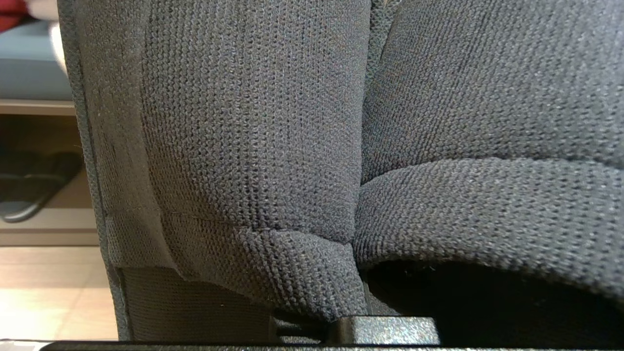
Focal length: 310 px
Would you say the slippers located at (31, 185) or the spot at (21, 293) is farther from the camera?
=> the slippers located at (31, 185)
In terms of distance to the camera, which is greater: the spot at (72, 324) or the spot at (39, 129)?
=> the spot at (39, 129)
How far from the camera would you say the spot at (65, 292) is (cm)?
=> 75cm
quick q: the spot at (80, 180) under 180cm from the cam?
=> yes
